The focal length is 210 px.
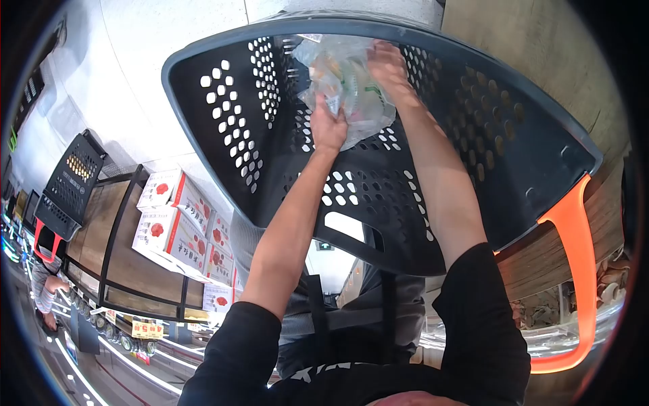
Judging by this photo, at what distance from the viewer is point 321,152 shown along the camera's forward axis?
38.9 cm

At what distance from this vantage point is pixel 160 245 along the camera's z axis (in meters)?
0.795

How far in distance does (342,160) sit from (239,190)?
0.268 m

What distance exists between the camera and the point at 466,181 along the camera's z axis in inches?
8.89

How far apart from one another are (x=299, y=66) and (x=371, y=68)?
28.3cm

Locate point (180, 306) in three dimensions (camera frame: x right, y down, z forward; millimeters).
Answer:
(-1126, 835, 1236)

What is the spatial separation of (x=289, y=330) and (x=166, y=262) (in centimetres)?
126.0

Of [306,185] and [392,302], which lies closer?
[306,185]

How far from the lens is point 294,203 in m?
0.337

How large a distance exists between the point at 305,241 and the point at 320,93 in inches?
11.56

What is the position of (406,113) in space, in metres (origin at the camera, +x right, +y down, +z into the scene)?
(0.138, -0.145, 0.294)

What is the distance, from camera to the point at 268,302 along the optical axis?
236 mm

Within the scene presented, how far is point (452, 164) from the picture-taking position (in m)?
0.240

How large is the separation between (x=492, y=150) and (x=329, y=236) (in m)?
0.345

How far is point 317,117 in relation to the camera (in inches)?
15.64

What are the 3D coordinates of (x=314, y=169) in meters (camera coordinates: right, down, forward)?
(-0.011, -0.058, 0.368)

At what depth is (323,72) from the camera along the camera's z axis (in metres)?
0.361

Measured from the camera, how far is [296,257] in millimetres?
308

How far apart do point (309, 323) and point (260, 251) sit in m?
0.235
